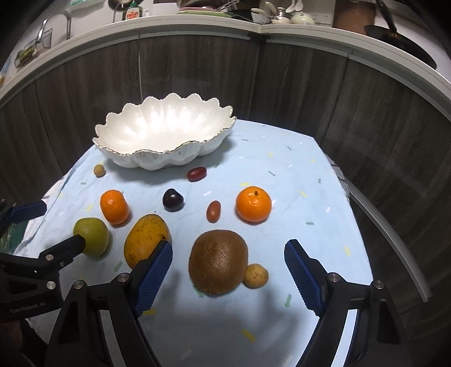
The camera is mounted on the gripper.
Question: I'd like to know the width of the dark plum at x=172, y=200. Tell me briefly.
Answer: About 0.029 m, judging by the image.

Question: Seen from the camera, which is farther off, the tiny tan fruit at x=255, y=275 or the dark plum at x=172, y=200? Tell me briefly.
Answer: The dark plum is farther.

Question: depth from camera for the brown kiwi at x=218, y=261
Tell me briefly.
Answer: Somewhere near 0.136 m.

